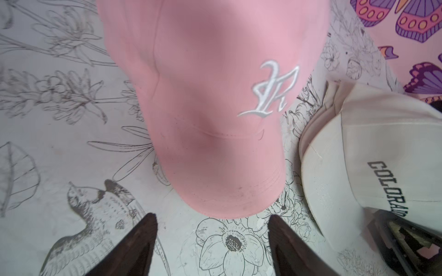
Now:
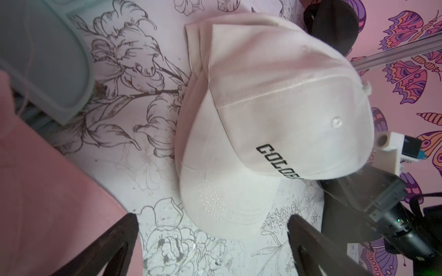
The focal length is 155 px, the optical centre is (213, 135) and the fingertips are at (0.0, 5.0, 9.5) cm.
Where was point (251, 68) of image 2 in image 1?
[382, 108]
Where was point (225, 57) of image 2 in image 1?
[360, 99]
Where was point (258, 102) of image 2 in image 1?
[383, 127]
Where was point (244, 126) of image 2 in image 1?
[363, 144]
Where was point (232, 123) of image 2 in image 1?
[352, 139]
